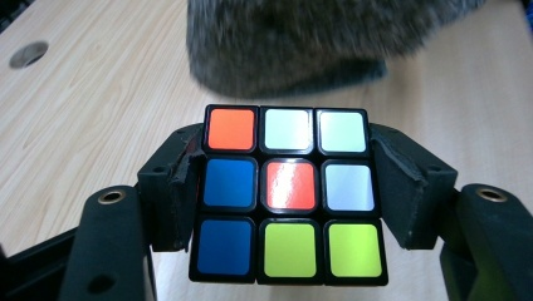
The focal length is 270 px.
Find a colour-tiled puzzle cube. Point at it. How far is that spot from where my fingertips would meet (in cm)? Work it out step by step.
Where the fingertips would meet: at (290, 155), depth ≈ 11.2 cm
Colour-tiled puzzle cube: at (289, 193), depth ≈ 9.0 cm
Ahead = object depth − fingertip depth = 9.0 − 11.2 = -2.2 cm
Right of the fingertips ≈ -0.2 cm
Down from the fingertips ≈ 1.2 cm
Distance = √(ahead² + right² + down²) = √((-2.2)² + (-0.2)² + 1.2²) = 2.5 cm
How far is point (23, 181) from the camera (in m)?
0.228
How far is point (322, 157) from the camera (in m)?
0.095
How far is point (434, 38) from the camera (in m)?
0.234
